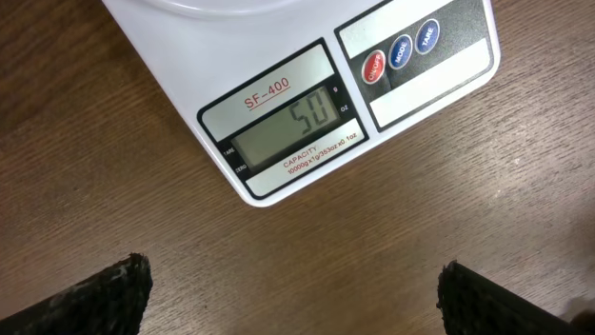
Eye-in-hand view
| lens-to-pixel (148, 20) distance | 12.8 cm |
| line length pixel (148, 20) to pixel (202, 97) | 3.7 cm |
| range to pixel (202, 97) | 14.1 cm |
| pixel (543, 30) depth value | 17.0 cm |
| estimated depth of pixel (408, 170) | 18.6 cm |
